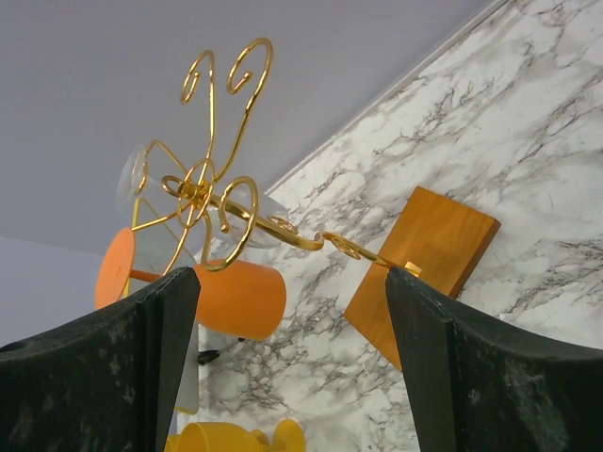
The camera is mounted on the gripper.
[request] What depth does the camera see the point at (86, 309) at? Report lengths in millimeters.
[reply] roughly 839 millimeters
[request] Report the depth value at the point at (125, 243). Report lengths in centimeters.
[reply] roughly 31.4 centimeters
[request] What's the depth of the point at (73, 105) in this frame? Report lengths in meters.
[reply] roughly 0.558 meters
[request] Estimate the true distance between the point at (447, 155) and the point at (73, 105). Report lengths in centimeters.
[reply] roughly 55.9 centimeters
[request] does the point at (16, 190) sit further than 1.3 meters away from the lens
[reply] no
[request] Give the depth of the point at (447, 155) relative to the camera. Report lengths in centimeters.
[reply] roughly 50.5 centimeters
